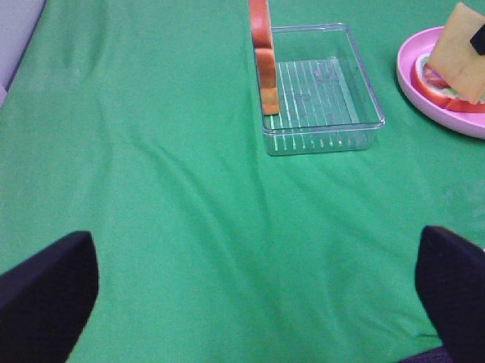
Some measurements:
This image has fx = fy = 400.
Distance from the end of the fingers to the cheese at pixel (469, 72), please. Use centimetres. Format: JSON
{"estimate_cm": 43.4}
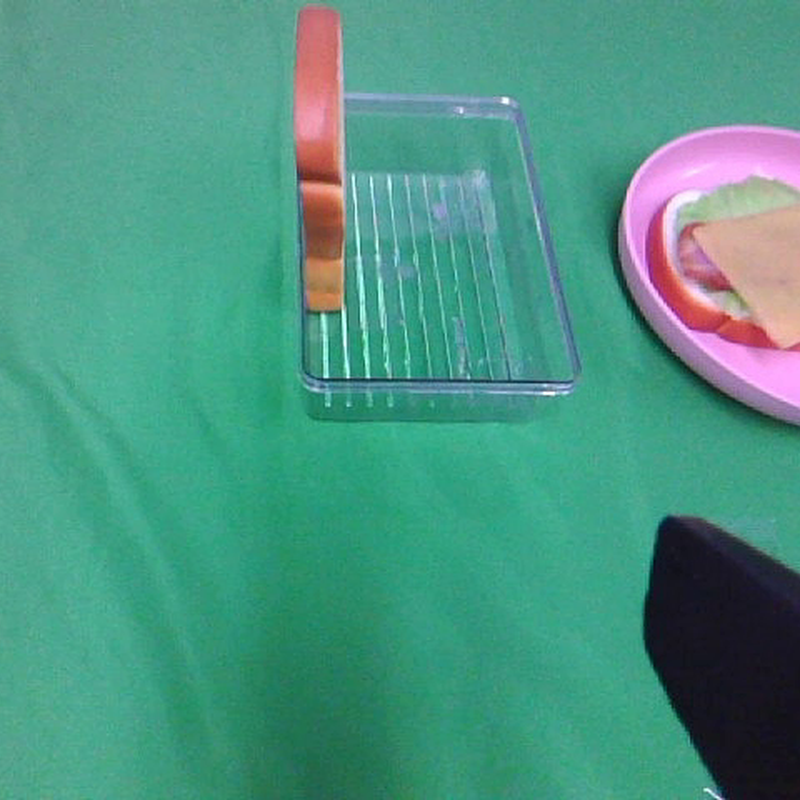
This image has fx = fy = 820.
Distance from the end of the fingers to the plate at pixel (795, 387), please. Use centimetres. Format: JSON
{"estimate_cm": 41.3}
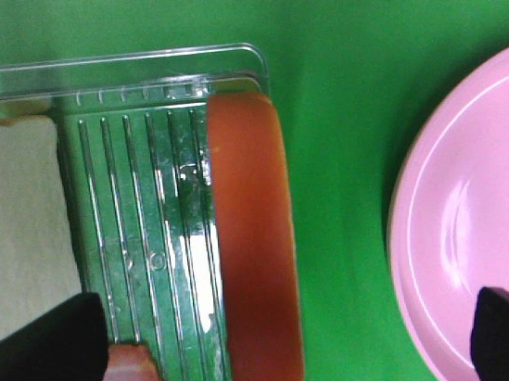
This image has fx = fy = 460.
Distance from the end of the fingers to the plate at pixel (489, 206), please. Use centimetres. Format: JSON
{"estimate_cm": 16.5}
